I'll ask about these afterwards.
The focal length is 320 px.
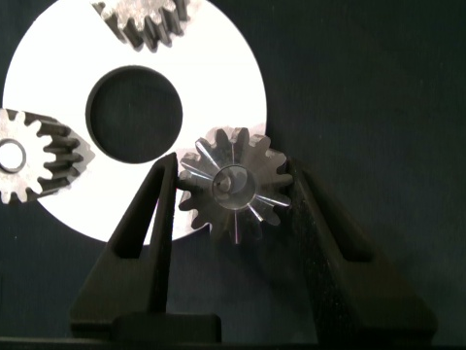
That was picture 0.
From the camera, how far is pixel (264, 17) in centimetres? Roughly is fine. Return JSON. {"estimate_cm": 17}
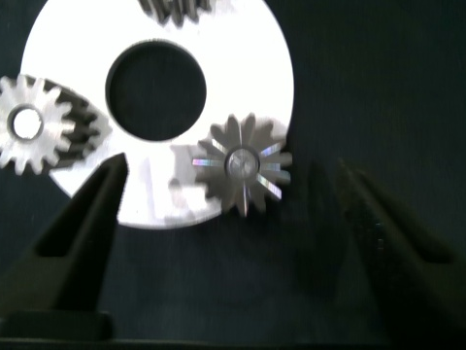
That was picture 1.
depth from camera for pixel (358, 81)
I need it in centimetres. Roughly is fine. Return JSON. {"estimate_cm": 17}
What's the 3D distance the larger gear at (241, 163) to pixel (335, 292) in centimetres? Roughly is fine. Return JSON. {"estimate_cm": 10}
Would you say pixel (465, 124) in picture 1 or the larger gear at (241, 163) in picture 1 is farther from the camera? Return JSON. {"estimate": "pixel (465, 124) in picture 1"}
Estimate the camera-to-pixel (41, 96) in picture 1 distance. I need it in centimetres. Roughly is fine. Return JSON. {"estimate_cm": 12}
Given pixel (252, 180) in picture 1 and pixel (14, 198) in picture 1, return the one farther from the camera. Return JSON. {"estimate": "pixel (14, 198) in picture 1"}
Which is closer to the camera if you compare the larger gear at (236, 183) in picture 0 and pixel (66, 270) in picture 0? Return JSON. {"estimate": "larger gear at (236, 183) in picture 0"}
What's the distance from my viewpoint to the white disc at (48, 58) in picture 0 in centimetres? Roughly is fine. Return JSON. {"estimate_cm": 16}
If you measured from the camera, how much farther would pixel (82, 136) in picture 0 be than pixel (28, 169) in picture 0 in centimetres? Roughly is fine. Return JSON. {"estimate_cm": 3}
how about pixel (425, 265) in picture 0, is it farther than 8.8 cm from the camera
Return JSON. {"estimate": true}
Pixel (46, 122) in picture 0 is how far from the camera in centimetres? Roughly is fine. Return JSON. {"estimate_cm": 14}
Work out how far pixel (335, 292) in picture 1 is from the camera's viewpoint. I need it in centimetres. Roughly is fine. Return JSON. {"estimate_cm": 18}
